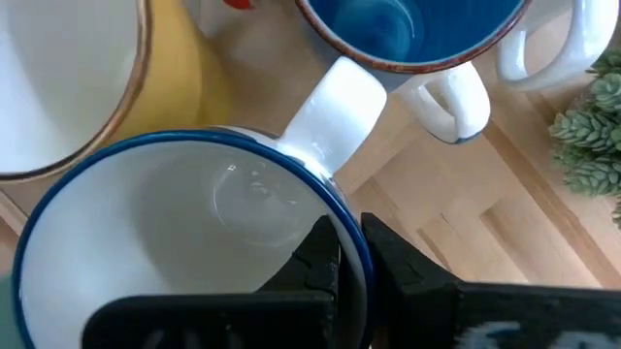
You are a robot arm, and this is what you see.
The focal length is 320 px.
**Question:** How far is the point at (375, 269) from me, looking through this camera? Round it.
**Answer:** around 8cm

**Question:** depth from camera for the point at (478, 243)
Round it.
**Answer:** around 26cm

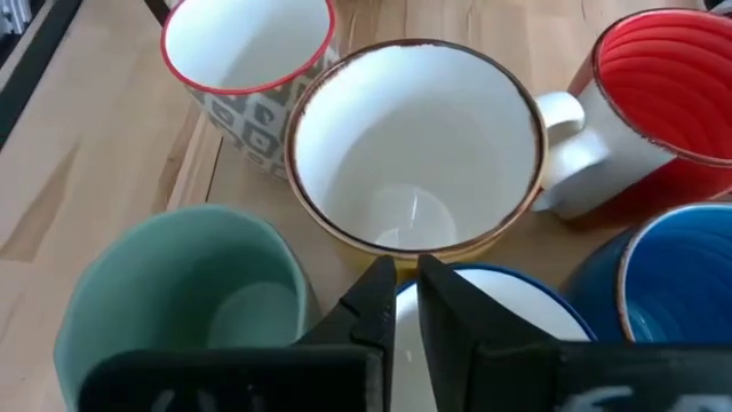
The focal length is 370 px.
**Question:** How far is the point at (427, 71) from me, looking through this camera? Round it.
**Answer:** around 16cm

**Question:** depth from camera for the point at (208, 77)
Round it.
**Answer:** around 19cm

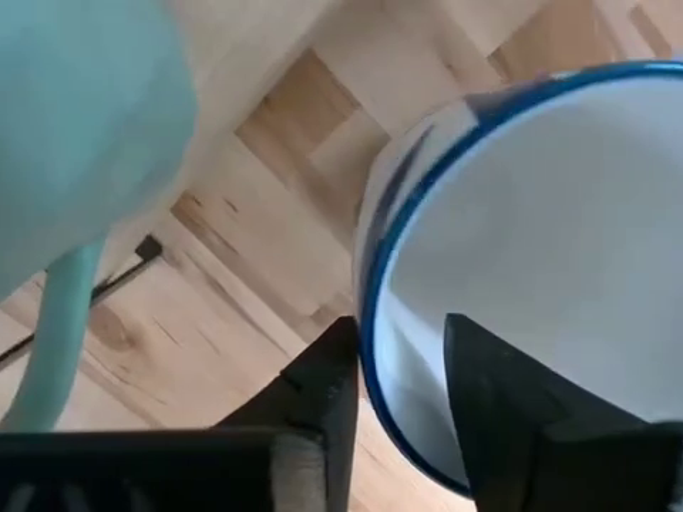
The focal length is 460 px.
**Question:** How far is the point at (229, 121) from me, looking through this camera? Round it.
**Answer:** around 14cm

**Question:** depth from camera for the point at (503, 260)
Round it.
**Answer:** around 13cm

